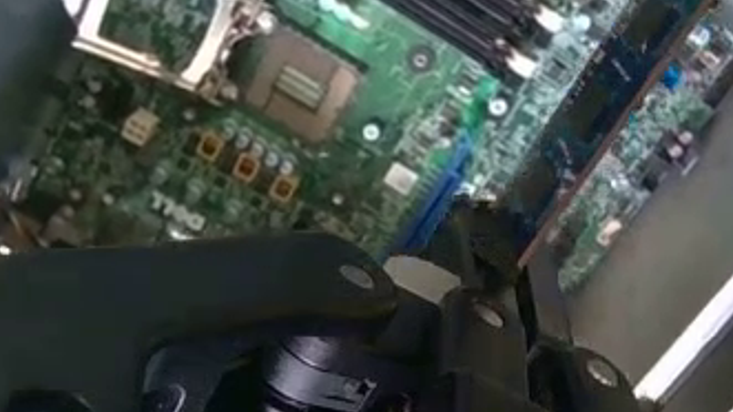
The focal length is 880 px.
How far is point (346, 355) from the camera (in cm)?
10.8
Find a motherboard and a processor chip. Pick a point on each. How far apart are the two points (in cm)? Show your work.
Motherboard: at (339, 47), depth: about 37.3 cm
Processor chip: at (304, 85), depth: about 37.9 cm
Gap in the image plane: about 2.2 cm
Depth gap = 37.9 - 37.3 = 0.6 cm
Total distance = sqrt(gap in the image plane^2 + depth gap^2) = sqrt(2.2^2 + 0.6^2) = 2.3 cm
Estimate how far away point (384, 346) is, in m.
0.11
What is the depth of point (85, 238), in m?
0.40
